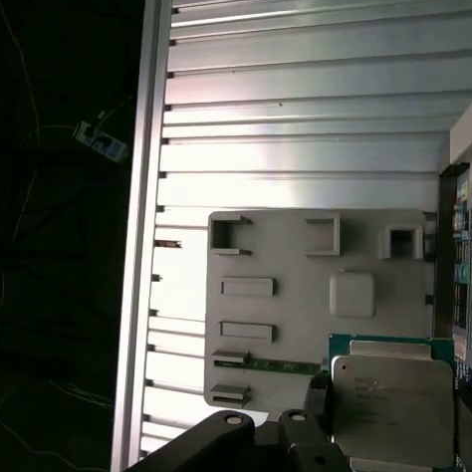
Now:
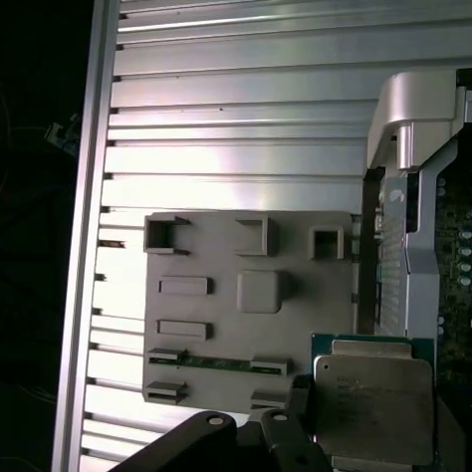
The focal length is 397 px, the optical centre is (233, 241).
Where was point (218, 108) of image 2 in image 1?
[277, 103]
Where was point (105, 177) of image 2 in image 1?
[159, 176]
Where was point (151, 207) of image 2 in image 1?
[209, 206]
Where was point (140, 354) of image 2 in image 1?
[201, 356]
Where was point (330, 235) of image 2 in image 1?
[404, 234]
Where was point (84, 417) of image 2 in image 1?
[142, 420]
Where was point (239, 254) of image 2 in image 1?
[306, 254]
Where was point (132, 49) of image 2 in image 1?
[185, 44]
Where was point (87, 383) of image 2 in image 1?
[145, 386]
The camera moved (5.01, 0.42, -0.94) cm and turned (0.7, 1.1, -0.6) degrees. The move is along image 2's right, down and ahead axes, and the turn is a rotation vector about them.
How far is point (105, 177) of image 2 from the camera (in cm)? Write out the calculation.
In image 1: (159, 176)
Lens distortion: small
With the camera's turn undone = (159, 176) rotated by (-0.7, -1.1, 0.6) degrees = (152, 180)
Disparity in x = 152 − 105 = 47 px
Pixels from centre = 152 − 233 = -81 px
Depth = (focal length × move right − pixels from centre × move ahead) / disparity = (397 × 5.01 − (-81) × (-0.94)) / 47 = (1988.97 − 76.14) / 47 = 1912.83 / 47 = 40.7 cm
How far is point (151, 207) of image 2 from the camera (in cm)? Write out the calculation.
In image 1: (209, 206)
Lens distortion: small
With the camera's turn undone = (209, 206) rotated by (-0.7, -1.1, 0.6) degrees = (202, 211)
Disparity in x = 202 − 151 = 51 px
Pixels from centre = 202 − 233 = -31 px
Depth = (focal length × move right − pixels from centre × move ahead) / disparity = (397 × 5.01 − (-31) × (-0.94)) / 51 = (1988.97 − 29.14) / 51 = 1959.83 / 51 = 38.4 cm
